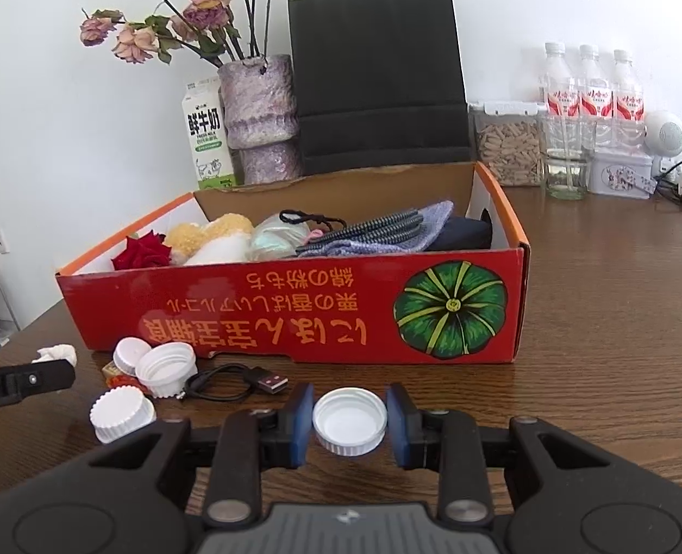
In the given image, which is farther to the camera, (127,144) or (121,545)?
(127,144)

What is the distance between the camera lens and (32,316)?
127.7 centimetres

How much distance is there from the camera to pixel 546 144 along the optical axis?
49.2 cm

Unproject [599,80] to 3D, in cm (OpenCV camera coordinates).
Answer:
(40.3, -31.6, 48.5)

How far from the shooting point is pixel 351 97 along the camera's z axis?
55.7 centimetres

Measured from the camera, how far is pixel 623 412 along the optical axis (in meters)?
0.159

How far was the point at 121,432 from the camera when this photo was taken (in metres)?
0.187

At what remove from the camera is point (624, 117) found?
19.24 inches

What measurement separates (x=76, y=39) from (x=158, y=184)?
0.476 meters

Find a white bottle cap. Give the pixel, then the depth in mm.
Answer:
(349,421), 117 mm

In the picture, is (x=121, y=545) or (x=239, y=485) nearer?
(x=121, y=545)

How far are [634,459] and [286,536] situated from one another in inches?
6.73

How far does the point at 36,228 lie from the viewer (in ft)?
3.430

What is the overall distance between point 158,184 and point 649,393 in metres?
0.936

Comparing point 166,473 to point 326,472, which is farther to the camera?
point 326,472

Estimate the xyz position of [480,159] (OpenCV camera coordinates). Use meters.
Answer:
(0.203, -0.175, 0.552)

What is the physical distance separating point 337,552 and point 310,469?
13.4cm

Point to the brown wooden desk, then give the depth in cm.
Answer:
(648, 339), 20.2 cm

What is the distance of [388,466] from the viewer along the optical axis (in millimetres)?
164
